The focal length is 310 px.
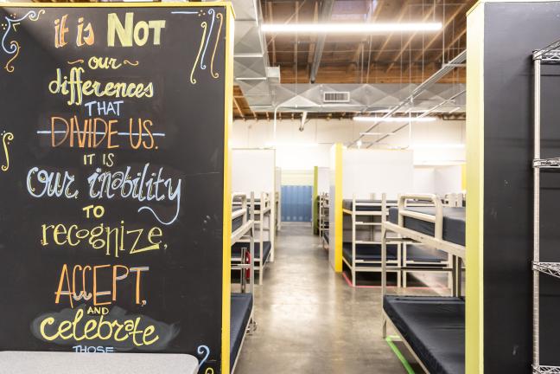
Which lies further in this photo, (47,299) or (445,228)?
(445,228)

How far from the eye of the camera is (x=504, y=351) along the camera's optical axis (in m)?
1.55

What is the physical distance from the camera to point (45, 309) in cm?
163

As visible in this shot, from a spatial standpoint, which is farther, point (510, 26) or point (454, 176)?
point (454, 176)

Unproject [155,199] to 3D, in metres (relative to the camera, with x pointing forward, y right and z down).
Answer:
(1.63, -0.64, 0.06)

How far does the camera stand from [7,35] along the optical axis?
1.64 m

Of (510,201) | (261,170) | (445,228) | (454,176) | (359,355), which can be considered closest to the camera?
(510,201)

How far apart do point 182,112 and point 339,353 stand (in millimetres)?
2634

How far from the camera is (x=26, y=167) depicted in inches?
64.4

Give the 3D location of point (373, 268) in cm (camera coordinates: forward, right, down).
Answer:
(511, 152, 133)

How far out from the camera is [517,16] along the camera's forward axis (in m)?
1.54

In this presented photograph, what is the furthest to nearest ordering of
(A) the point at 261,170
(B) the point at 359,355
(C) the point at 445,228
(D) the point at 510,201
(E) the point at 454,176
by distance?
(E) the point at 454,176 > (A) the point at 261,170 > (B) the point at 359,355 > (C) the point at 445,228 > (D) the point at 510,201

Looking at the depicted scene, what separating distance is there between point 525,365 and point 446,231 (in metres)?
0.79

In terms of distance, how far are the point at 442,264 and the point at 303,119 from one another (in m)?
6.98

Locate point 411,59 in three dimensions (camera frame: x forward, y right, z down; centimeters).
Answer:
(873, 366, -354)

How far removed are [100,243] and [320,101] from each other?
674 centimetres

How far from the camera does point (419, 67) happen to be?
9.19 metres

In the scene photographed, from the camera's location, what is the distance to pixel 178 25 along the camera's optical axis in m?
1.63

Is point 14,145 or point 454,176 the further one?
point 454,176

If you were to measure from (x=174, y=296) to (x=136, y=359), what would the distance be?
32 centimetres

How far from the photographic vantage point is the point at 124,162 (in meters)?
1.64

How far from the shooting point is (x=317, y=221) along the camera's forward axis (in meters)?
11.1

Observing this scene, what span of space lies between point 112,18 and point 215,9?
0.54 meters
